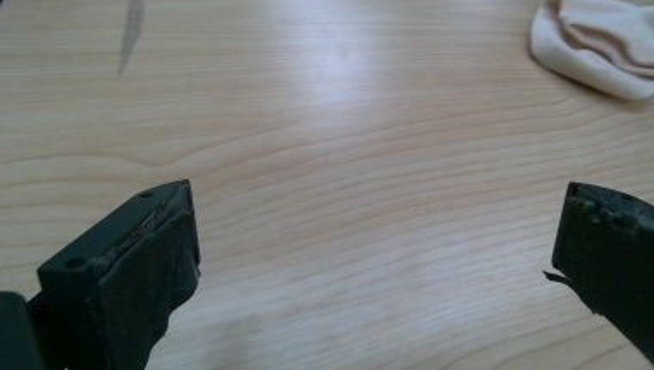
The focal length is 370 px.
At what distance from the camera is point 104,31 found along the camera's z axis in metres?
0.215

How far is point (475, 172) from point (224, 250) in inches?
4.54

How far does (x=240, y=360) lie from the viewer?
117 millimetres

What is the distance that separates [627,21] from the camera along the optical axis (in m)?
0.228

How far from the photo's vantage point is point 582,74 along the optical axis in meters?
0.213

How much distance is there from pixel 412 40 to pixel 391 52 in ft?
0.070

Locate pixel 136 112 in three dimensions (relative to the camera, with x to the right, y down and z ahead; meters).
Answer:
(-0.090, -0.034, 0.179)

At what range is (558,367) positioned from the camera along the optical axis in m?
0.121

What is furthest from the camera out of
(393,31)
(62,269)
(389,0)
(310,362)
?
(389,0)

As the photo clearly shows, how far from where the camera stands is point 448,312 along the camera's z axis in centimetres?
13.1

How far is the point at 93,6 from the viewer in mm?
229

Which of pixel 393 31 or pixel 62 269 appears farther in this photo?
pixel 393 31

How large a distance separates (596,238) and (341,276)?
82mm

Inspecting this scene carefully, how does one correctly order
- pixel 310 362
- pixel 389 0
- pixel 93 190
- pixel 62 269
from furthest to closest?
pixel 389 0 → pixel 93 190 → pixel 310 362 → pixel 62 269

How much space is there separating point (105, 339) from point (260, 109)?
140 mm

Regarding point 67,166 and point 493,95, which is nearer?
point 67,166

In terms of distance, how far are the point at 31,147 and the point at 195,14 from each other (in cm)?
12.2

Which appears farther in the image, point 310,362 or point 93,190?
point 93,190

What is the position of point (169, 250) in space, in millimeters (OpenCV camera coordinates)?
(-33, 14, 79)

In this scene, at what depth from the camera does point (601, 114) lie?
0.203m

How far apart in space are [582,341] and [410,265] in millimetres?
64

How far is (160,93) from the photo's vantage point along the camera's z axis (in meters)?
0.188

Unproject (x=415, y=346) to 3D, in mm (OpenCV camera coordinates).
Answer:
(30, 54, 123)
